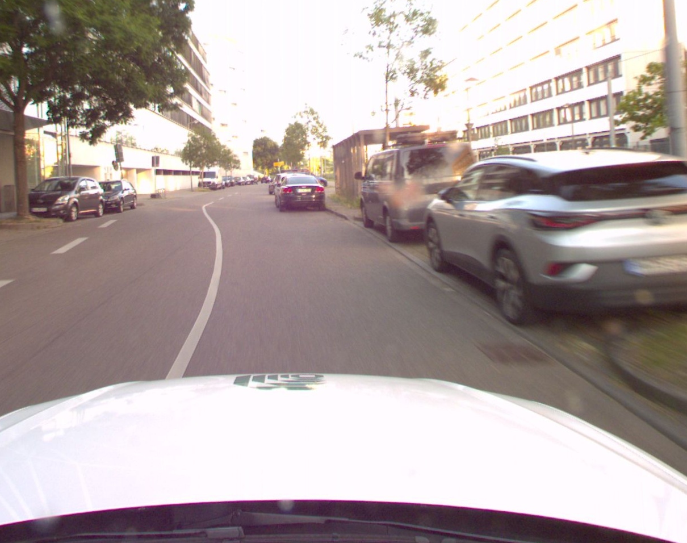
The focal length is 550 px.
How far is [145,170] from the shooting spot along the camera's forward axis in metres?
49.5

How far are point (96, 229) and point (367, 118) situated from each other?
8843mm

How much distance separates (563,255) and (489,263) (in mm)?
1190

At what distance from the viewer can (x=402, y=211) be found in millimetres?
10857

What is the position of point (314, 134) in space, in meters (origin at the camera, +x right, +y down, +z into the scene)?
(-2.30, -10.46, 41.79)

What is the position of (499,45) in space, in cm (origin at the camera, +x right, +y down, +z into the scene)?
(2035, -2911, 7107)

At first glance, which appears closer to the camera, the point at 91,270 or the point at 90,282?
the point at 90,282

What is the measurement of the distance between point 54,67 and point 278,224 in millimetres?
8985

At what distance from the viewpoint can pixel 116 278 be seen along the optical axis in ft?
26.0

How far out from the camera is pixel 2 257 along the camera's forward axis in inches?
404

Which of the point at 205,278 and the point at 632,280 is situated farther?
the point at 205,278

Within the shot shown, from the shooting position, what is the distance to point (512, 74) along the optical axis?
6916 centimetres

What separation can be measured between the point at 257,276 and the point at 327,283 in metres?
1.15

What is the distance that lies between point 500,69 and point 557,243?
7412 centimetres

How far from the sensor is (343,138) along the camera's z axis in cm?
2385

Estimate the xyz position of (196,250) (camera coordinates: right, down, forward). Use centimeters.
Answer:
(-290, -39, 1069)

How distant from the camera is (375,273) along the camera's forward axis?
8332 mm

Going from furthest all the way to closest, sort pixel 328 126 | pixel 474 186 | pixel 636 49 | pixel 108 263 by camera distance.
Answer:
pixel 636 49 → pixel 328 126 → pixel 108 263 → pixel 474 186

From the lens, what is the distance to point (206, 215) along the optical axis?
1993cm

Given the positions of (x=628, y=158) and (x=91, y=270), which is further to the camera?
(x=91, y=270)

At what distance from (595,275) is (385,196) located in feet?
23.0

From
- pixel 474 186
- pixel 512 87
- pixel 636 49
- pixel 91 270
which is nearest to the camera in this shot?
pixel 474 186

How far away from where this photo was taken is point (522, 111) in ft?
221
